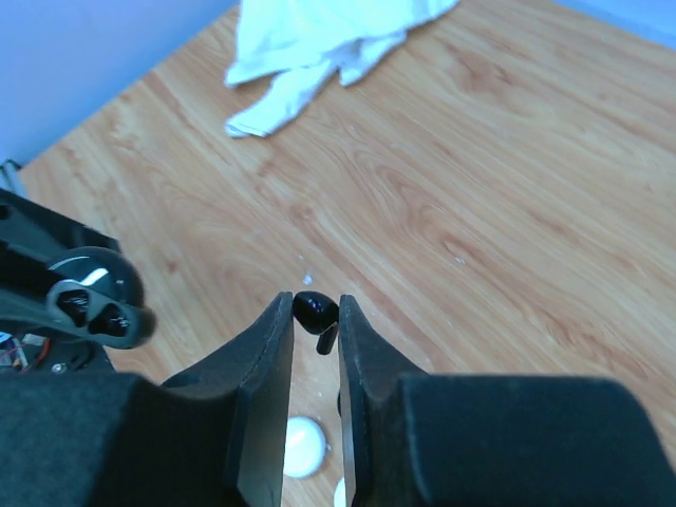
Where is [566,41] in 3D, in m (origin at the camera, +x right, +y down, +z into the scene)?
(0.285, -0.257, 0.501)

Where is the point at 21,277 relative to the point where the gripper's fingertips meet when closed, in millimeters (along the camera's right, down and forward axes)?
(-168, -5, 78)

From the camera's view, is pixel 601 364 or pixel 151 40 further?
pixel 151 40

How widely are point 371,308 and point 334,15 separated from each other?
1.263ft

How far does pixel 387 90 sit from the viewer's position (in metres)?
0.533

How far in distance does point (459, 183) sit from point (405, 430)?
44.6 cm

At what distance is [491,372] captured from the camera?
36.5 cm

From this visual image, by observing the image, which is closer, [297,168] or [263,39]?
[297,168]

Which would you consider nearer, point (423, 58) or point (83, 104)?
point (423, 58)

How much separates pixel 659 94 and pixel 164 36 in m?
0.706

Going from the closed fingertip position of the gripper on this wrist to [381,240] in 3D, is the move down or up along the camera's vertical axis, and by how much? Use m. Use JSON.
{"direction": "up", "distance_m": 0.031}

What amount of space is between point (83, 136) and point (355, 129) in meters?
0.436

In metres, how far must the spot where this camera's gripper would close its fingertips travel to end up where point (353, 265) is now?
0.292

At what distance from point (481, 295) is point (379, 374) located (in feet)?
1.125

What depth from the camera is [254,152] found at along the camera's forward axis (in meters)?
0.539

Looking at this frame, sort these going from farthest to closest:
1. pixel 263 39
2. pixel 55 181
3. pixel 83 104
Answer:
pixel 83 104 → pixel 55 181 → pixel 263 39

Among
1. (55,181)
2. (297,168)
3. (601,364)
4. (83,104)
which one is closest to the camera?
(601,364)

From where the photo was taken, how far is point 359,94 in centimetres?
54.0

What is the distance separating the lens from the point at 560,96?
0.470 m

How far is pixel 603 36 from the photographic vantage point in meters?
0.492

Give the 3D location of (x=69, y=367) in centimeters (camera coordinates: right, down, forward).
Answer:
(-30.1, 13.2, 46.0)

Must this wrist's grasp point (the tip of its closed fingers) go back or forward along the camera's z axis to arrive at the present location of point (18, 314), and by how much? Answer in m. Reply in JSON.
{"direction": "forward", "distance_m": 0.051}

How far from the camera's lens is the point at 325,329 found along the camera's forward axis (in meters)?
0.145

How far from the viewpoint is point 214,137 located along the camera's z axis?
22.36 inches

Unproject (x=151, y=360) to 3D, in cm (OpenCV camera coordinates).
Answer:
(-20.1, 12.0, 44.7)

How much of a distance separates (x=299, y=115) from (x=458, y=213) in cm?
25.4

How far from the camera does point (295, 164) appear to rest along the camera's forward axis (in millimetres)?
516
